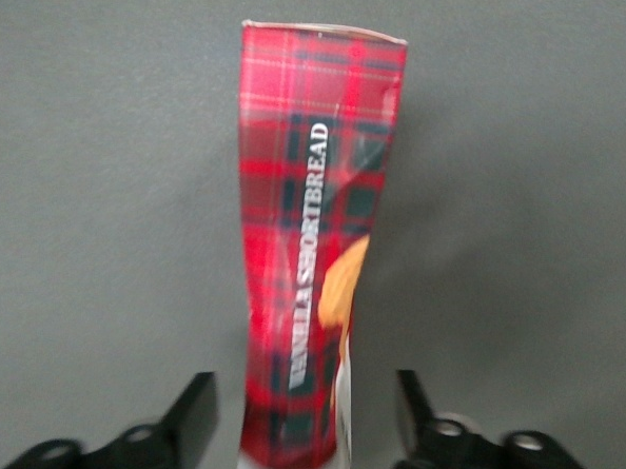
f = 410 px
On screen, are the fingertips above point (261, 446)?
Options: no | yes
yes
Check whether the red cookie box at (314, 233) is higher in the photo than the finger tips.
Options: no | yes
yes
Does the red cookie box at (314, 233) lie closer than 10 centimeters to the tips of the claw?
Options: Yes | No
Yes
